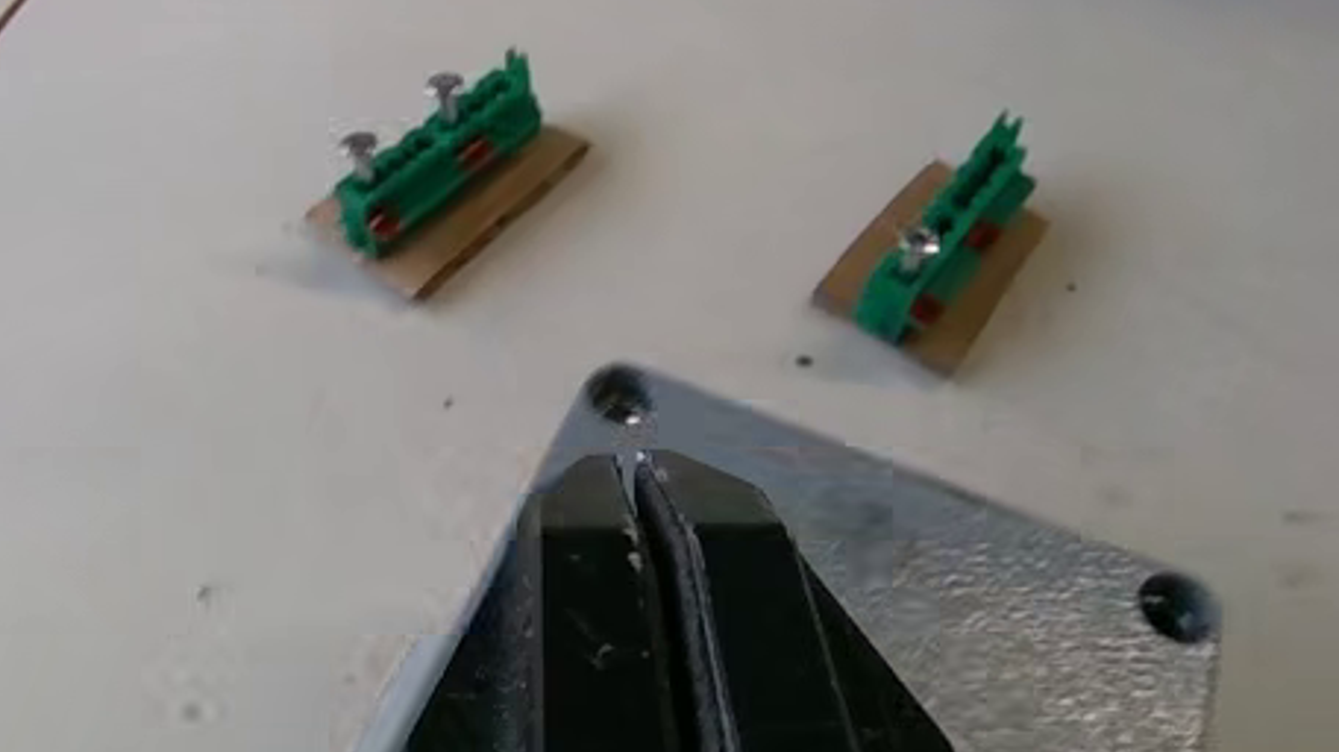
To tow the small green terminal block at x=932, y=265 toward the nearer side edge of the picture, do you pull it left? No.
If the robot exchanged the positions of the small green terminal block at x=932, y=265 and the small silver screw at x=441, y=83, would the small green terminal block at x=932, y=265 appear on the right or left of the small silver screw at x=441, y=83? Left.
